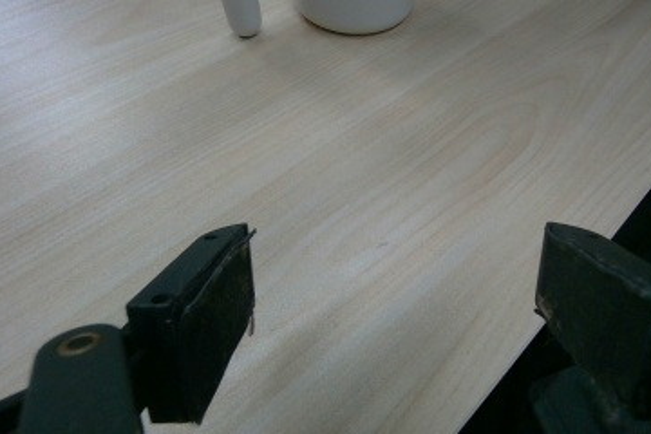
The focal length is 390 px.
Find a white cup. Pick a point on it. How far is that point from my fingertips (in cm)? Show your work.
Where the fingertips would meet: pixel (400, 239), depth ~ 11.2 cm
White cup: pixel (353, 17), depth ~ 20.4 cm
Ahead = object depth - fingertip depth = 20.4 - 11.2 = 9.2 cm
Right of the fingertips ~ -1.6 cm
Down from the fingertips ~ -11.1 cm
Straight-line distance = sqrt(ahead**2 + right**2 + down**2) = sqrt(9.2**2 + (-1.6)**2 + (-11.1)**2) = 14.5 cm
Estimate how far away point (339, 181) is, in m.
0.16
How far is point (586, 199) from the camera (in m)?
0.16
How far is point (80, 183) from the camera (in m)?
0.15
